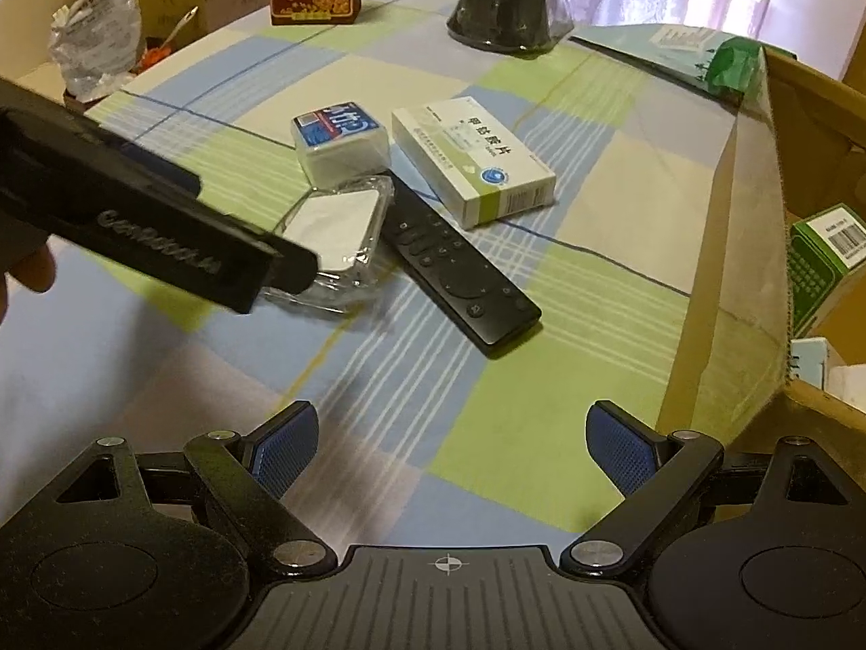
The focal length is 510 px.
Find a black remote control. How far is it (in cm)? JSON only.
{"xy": [488, 307], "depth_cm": 26.1}
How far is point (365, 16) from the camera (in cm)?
57.5
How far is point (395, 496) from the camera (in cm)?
20.3
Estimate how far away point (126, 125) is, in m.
0.393
